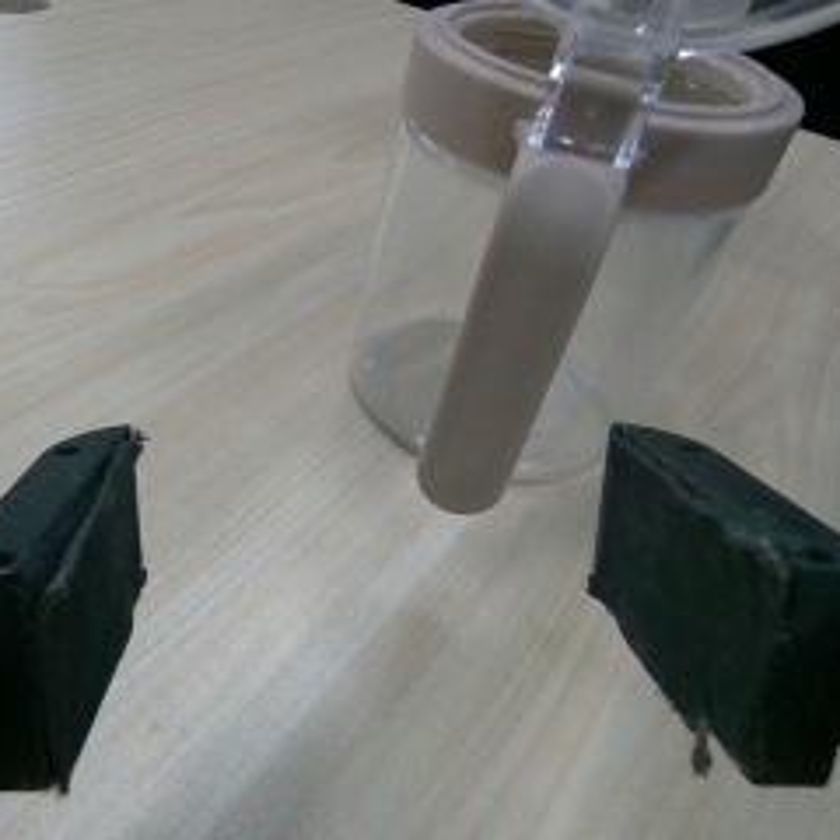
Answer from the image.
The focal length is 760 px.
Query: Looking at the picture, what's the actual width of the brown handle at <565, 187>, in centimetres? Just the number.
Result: 1.7
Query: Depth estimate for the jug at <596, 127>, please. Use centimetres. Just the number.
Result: 11.6
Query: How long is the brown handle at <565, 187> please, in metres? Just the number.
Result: 0.068
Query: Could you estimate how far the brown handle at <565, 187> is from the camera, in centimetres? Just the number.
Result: 11.4
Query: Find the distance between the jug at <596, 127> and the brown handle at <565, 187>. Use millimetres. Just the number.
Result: 12
